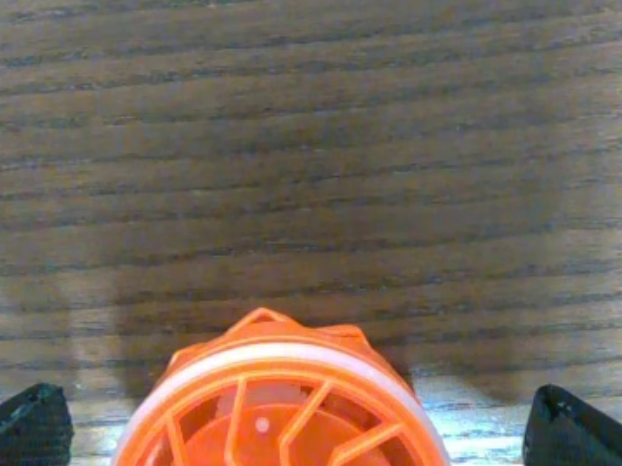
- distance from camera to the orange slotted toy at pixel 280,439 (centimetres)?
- Around 7.8 centimeters.
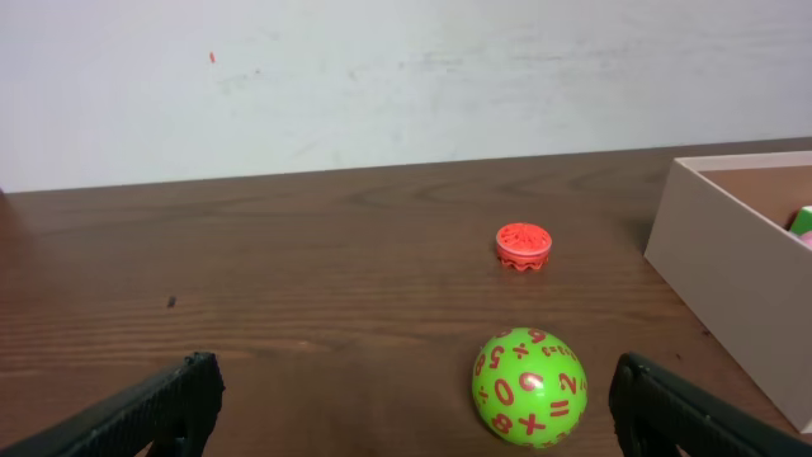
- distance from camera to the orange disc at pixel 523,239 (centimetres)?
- Around 39.1 centimeters.
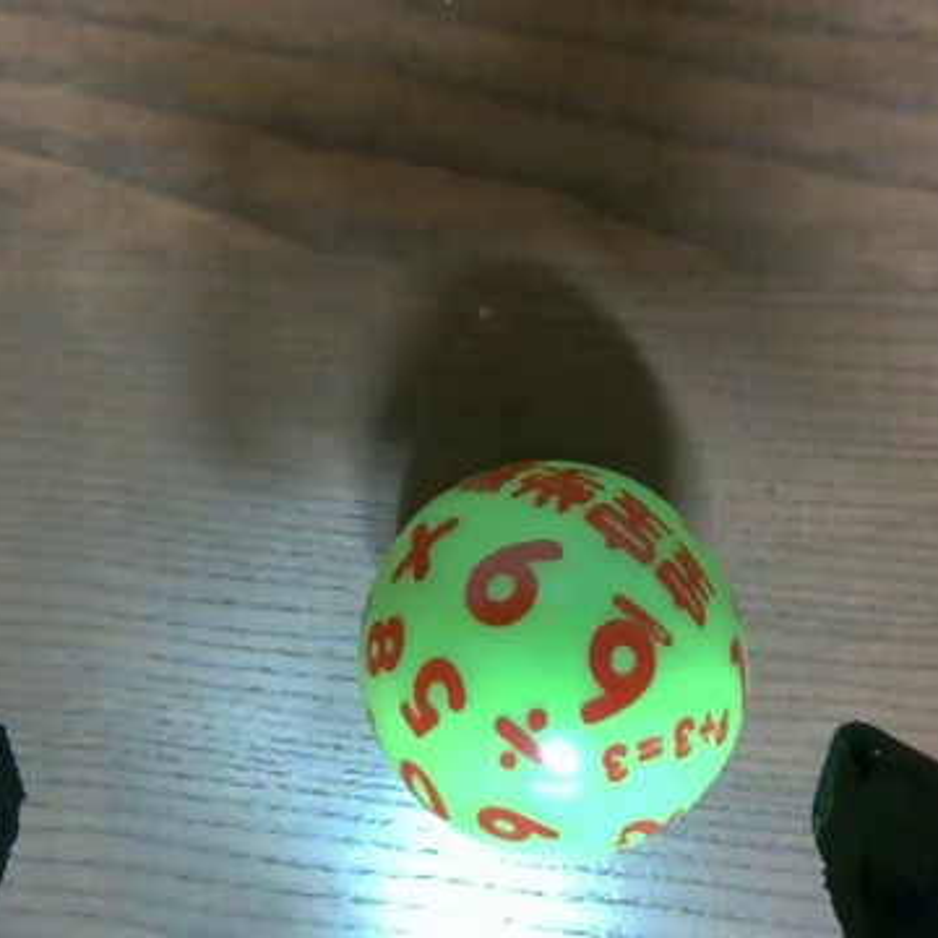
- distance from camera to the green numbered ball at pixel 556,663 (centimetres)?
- Around 11.8 centimeters.
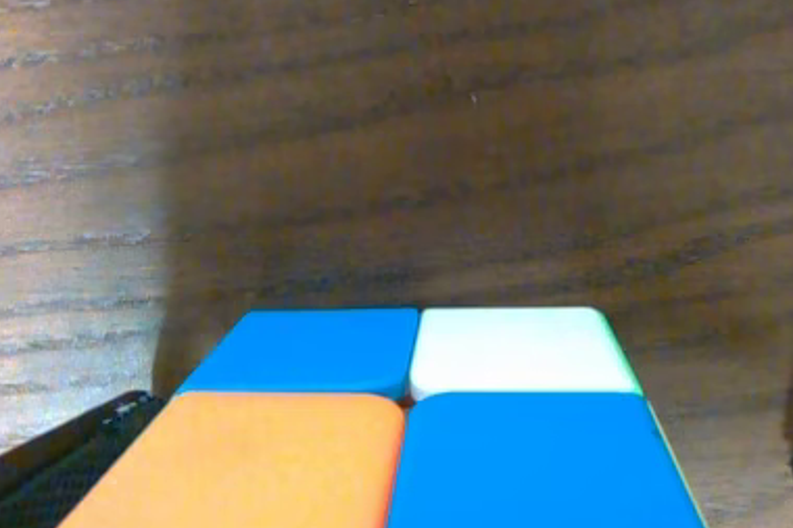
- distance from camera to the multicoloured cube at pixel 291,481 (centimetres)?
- Around 5.8 centimeters.
